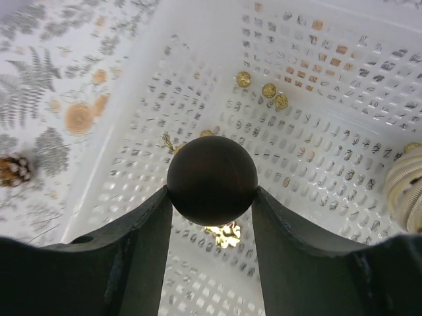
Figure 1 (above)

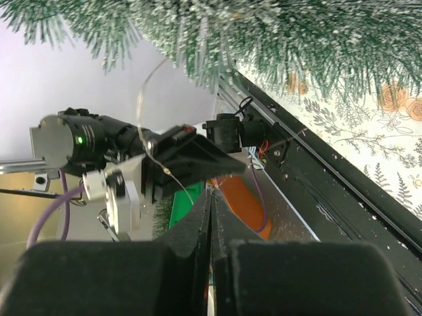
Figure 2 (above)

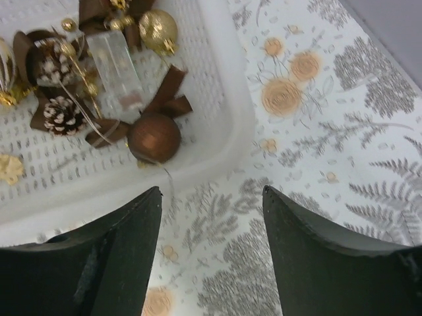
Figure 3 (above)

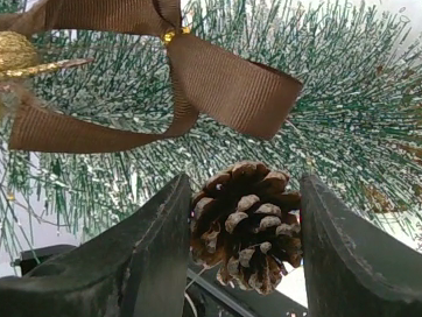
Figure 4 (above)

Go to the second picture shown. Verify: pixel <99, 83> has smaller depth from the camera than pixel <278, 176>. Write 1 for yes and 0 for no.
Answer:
0
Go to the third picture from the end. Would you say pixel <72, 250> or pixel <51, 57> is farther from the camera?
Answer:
Pixel <51, 57> is deeper.
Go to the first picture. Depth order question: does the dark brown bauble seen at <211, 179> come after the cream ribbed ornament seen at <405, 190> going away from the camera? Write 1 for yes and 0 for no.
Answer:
0
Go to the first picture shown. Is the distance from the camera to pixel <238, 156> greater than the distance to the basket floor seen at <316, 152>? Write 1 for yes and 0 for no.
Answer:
0
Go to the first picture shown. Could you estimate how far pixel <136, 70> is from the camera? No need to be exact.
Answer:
I'd say 18 cm.
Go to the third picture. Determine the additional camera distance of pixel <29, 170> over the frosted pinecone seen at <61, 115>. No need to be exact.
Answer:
Just about 4 cm.
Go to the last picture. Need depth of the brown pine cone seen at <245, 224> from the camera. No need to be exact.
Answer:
Around 14 cm.
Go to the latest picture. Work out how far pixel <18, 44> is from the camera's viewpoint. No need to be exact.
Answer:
Close to 13 cm.
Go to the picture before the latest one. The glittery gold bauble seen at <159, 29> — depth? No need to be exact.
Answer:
25 cm or so.
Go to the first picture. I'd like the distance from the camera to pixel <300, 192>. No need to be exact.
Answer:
That's 25 cm.
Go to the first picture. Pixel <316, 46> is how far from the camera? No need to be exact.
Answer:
Around 19 cm.
